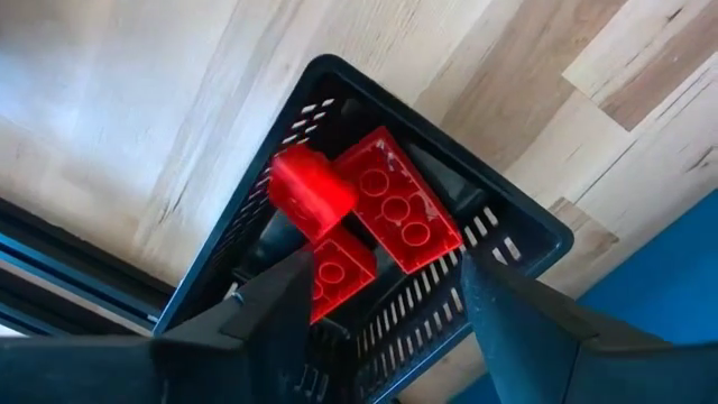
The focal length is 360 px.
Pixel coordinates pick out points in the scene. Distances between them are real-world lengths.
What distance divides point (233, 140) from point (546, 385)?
0.165 metres

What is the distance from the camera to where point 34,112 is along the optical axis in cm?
18.2

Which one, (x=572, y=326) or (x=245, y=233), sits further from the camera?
(x=245, y=233)

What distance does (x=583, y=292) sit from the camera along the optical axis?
208 mm

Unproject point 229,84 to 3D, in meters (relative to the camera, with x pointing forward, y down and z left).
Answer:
(0.169, -0.056, 0.062)

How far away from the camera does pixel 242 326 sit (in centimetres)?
6.3

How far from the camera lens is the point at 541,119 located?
166mm

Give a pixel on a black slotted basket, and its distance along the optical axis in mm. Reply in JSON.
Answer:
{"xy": [511, 219], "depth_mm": 158}

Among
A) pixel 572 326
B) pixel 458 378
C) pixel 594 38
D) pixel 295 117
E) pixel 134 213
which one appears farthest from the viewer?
pixel 458 378

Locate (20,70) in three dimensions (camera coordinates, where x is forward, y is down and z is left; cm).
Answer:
(17.3, -6.5, 16.3)

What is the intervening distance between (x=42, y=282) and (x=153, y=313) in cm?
8.4

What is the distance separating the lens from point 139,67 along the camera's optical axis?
16.9 cm

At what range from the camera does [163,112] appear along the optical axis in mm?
178

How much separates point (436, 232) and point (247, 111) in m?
0.107

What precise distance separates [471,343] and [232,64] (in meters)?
0.211

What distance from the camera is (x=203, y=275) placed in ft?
0.529

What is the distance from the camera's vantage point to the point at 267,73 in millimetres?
166

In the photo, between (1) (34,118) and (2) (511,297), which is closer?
(2) (511,297)
